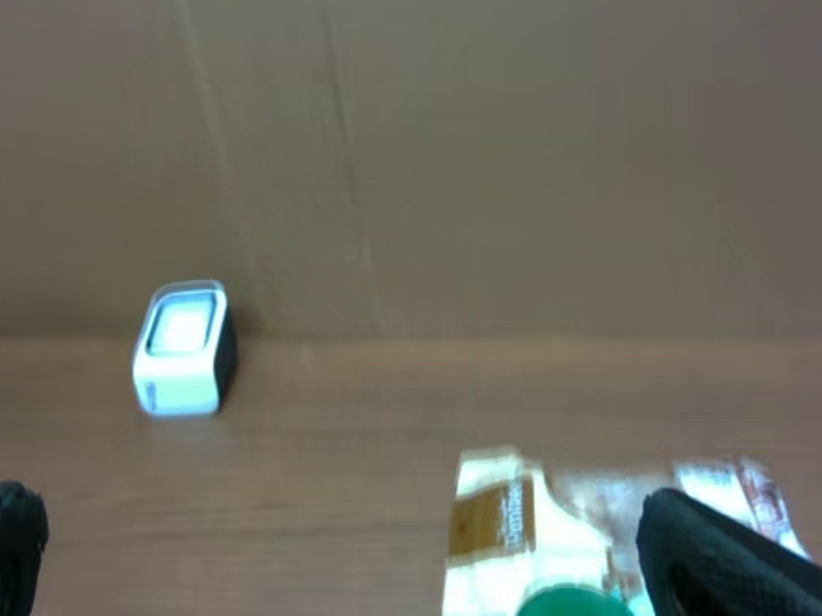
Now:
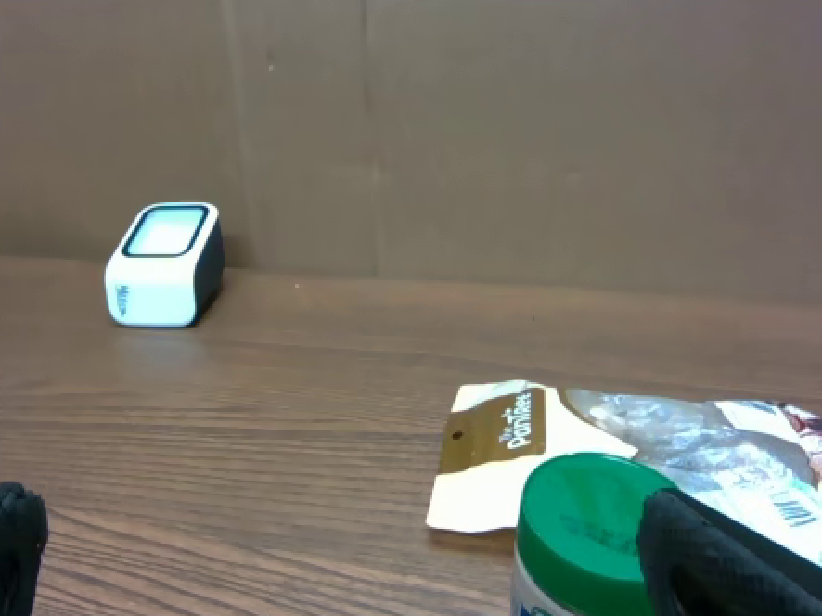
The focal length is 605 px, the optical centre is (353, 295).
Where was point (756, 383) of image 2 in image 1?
[722, 436]
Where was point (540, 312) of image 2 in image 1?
[529, 368]
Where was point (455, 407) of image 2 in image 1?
[458, 494]
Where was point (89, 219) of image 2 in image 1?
[104, 301]
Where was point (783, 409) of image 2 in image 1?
[741, 475]
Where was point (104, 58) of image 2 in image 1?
[99, 161]
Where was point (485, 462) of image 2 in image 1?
[486, 559]
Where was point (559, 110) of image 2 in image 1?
[529, 184]
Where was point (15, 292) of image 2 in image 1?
[47, 384]
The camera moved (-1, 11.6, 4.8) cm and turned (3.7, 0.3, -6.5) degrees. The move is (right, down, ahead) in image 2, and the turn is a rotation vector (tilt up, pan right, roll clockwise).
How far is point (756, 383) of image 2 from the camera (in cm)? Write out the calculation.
In image 1: (722, 436)
Lens distortion: small
Without the rotation = (722, 436) rotated by (-3.7, -0.3, 6.5) degrees = (704, 519)
Shift in y = 519 - 383 = 136 px
Pixels from centre = 519 - 295 = 224 px
Depth = (focal length × move down - pixels from centre × move ahead) / shift = (605 × 11.6 - 224 × 4.8) / 136 = (7018 - 1075.2) / 136 = 5942.8 / 136 = 43.7 cm
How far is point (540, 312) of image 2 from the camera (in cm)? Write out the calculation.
In image 1: (529, 368)
Lens distortion: small
Without the rotation = (529, 368) rotated by (-3.7, -0.3, 6.5) degrees = (516, 427)
Shift in y = 427 - 312 = 115 px
Pixels from centre = 427 - 295 = 132 px
Depth = (focal length × move down - pixels from centre × move ahead) / shift = (605 × 11.6 - 132 × 4.8) / 115 = (7018 - 633.6) / 115 = 6384.4 / 115 = 55.5 cm
